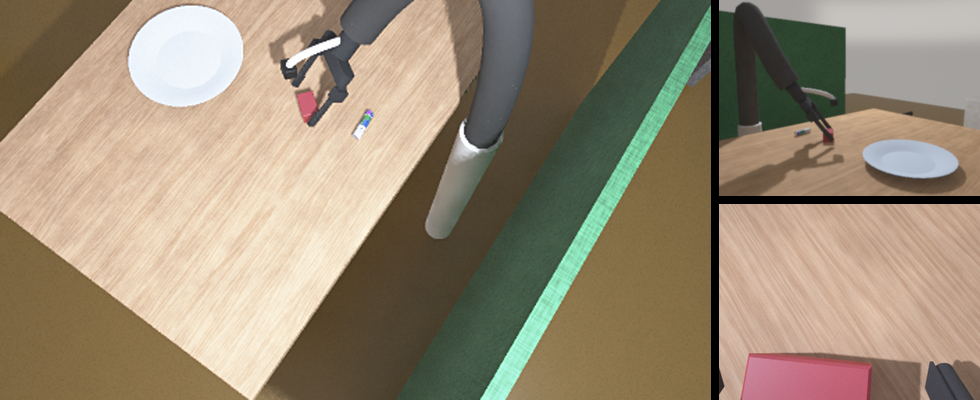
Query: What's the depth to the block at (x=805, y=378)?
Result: ~90 mm.
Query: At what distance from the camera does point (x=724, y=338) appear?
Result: ~130 mm.
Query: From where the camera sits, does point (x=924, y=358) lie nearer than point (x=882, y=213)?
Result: Yes.
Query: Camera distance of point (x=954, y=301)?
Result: ~128 mm.
